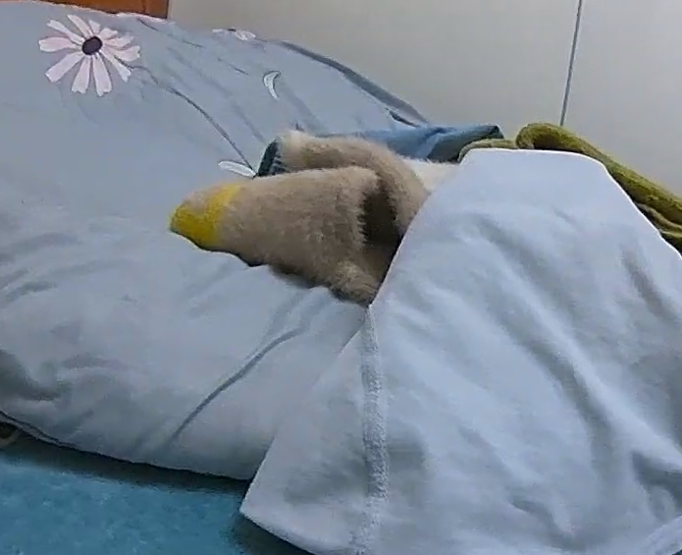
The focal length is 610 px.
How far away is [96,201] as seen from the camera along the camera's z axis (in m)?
0.452

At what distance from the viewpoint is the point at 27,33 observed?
0.556 metres

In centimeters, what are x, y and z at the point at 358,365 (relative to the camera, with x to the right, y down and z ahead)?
(0.7, 3.3, 22.4)

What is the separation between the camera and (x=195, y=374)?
0.810ft

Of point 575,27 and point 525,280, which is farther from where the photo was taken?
point 575,27

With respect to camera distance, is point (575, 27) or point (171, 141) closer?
point (171, 141)

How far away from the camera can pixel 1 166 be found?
399 millimetres

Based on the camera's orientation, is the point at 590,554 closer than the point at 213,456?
Yes

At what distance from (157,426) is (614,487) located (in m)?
0.179

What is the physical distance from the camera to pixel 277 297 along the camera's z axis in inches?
11.82

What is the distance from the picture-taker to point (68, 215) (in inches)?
12.33

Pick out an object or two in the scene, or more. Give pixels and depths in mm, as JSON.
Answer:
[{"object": "pale shirt", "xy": [527, 400], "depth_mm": 207}, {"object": "duvet", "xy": [10, 203], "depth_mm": 309}]

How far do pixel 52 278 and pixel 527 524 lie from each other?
23.4 cm

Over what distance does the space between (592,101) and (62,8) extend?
3.885 ft

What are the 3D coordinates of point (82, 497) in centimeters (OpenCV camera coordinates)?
(-11.1, 8.6, 22.5)

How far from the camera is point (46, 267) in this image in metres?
0.273

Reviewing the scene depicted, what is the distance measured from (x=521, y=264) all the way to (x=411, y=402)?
8.4cm

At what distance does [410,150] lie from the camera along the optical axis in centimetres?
51.2
